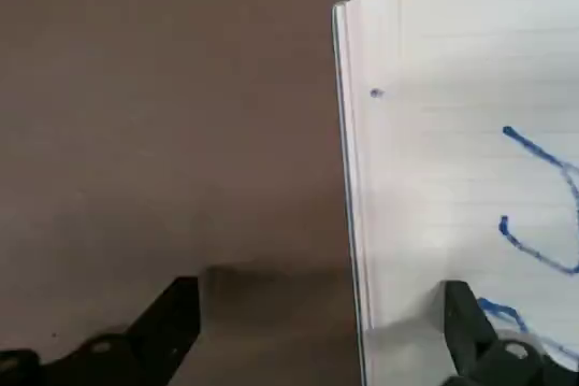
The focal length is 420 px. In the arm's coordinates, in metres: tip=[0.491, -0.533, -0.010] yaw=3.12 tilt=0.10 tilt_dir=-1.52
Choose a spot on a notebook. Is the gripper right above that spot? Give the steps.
Notebook: at (514, 87)
Going straight down, the gripper lands at: (323, 285)
Offset right in the image ≈ 0.063 m
Offset up in the image ≈ 0.071 m
Image right, in the arm's axes = (cos(yaw), sin(yaw)) = (cos(3.12), sin(3.12)) = (-1.000, 0.022)
Image up, in the arm's axes = (-sin(yaw), cos(yaw)) = (-0.022, -1.000)
Move = offset right × image right + offset up × image up = 0.063 × (-1.000, 0.022) + 0.071 × (-0.022, -1.000) = (-0.065, -0.070) m
Target = tip + move = (0.491, -0.533) + (-0.065, -0.070) = (0.426, -0.603) m
Length of the move = √((-0.065)² + (-0.070)²) = 0.096 m
Lined up (within 0.02 m)? 0.096 ≥ 0.02, so no
